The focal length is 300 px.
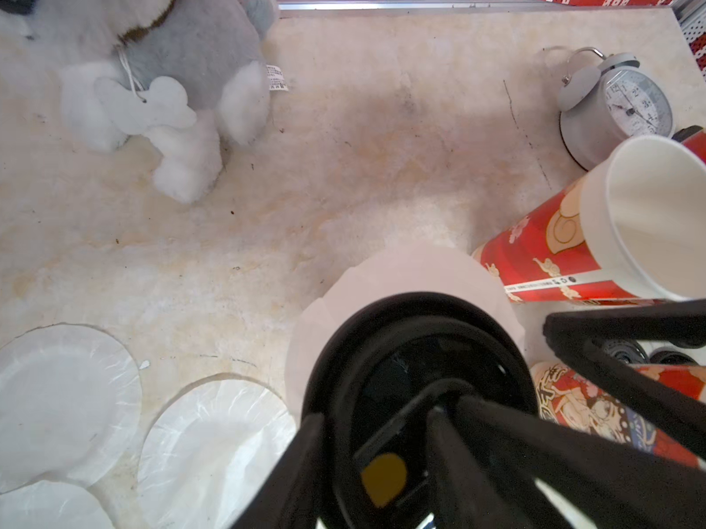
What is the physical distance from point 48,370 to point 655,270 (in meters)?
0.440

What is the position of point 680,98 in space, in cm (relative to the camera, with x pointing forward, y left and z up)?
(40.5, -48.8, 23.1)

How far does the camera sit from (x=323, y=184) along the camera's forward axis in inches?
12.11

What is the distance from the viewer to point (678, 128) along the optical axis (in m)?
0.393

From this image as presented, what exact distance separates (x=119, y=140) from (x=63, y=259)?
0.106 meters

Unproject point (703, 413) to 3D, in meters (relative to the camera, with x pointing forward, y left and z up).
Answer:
(0.089, -0.114, -0.046)

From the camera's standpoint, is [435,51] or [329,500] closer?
[329,500]

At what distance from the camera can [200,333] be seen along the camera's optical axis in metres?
0.267

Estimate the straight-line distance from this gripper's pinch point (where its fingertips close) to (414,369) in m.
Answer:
0.022

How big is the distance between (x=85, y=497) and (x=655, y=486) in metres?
0.334

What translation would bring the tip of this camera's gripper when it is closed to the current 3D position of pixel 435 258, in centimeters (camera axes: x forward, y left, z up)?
(3.2, -2.9, 5.2)

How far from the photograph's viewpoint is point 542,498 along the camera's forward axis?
0.236 ft

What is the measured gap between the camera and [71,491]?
0.234m

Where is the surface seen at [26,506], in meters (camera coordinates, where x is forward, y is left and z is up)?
(0.229, 0.229, -0.160)

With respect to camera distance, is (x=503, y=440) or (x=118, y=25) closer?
(x=503, y=440)

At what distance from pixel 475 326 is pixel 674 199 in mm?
181

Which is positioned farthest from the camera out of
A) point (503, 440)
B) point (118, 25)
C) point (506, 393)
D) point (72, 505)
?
point (72, 505)

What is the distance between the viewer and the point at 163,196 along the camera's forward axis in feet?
0.937

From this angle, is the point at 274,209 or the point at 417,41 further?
the point at 417,41

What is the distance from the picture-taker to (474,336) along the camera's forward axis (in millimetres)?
99

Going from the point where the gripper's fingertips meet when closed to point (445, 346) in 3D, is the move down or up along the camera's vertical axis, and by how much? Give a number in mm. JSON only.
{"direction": "up", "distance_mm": 24}

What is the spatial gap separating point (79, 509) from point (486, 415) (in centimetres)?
30.7

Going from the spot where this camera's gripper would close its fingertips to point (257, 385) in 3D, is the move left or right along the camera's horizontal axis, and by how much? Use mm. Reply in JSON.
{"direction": "left", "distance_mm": 88}

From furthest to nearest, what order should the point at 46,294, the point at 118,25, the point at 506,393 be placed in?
the point at 46,294
the point at 118,25
the point at 506,393

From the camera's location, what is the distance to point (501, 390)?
3.92 inches

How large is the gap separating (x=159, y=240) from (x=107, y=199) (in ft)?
0.188

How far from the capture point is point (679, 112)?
40.0 cm
